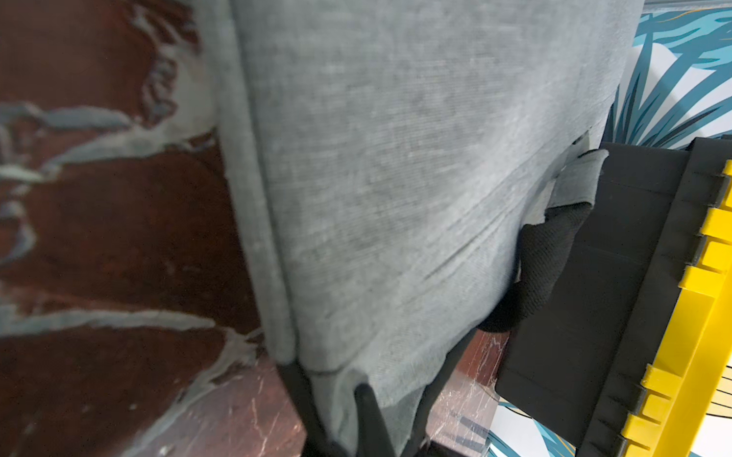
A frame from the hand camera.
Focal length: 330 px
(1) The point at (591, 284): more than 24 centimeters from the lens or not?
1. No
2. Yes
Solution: 2
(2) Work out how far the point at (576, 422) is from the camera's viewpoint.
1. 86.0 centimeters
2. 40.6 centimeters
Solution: 2
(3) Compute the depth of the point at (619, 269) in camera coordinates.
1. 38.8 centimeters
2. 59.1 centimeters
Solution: 1
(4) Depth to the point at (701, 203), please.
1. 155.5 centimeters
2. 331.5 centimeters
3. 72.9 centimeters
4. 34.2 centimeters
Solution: 4
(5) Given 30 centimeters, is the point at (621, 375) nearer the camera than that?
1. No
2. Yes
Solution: 1
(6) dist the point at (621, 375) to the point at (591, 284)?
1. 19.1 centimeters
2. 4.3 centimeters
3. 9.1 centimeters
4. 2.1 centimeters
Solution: 3
